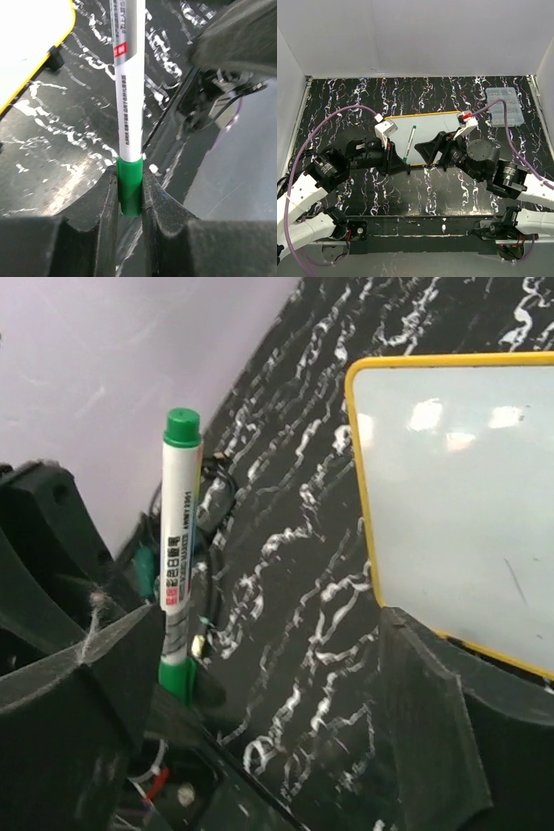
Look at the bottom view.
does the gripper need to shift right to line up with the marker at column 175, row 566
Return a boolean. false
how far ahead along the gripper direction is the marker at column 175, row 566 0.021 metres
